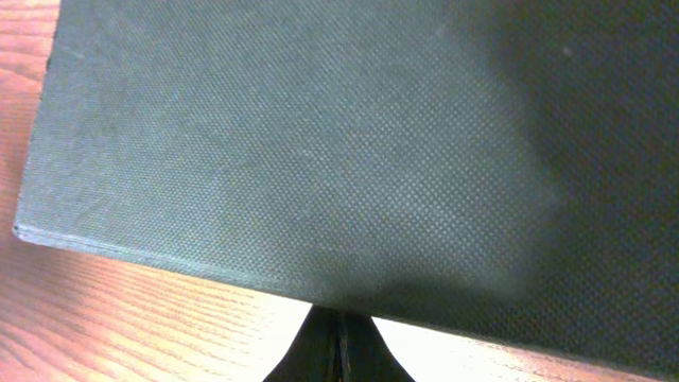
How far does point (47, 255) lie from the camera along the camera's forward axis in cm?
21.9

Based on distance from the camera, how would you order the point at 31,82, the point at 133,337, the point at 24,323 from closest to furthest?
the point at 133,337 → the point at 24,323 → the point at 31,82

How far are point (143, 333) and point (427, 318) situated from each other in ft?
0.59

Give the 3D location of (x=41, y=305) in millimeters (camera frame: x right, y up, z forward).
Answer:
(-186, -73, 216)

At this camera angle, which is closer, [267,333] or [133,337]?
[267,333]

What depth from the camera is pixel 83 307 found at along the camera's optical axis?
0.20 meters

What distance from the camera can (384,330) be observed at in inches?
5.67

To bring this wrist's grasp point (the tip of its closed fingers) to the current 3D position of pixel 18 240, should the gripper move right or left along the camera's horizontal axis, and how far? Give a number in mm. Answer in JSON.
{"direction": "left", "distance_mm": 214}

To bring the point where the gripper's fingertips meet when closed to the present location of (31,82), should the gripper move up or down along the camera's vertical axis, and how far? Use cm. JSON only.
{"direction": "up", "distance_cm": 11.2}

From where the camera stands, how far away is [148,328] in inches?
7.31

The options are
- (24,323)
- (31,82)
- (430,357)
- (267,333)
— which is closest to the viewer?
(430,357)

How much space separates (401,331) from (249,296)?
74 mm

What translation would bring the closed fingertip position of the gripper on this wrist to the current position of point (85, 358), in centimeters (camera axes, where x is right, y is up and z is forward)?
(-14.6, -6.3, 10.4)

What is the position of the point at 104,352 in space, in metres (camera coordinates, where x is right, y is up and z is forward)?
(-0.132, -0.093, 0.194)

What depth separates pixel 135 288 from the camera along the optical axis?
0.629 feet

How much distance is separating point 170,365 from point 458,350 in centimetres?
14.5

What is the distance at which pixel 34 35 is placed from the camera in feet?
0.82

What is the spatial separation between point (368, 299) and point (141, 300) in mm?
171

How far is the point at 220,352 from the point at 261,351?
0.02 meters

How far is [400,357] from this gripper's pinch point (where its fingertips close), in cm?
6.3

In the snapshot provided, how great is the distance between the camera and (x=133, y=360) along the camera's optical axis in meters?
0.19

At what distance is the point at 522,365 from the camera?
0.414ft

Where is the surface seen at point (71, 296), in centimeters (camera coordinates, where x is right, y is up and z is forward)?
(-16.1, -6.5, 20.8)

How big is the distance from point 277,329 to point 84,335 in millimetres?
129

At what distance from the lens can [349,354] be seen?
64 millimetres

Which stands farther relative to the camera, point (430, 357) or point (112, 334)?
point (112, 334)

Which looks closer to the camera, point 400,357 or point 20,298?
point 400,357
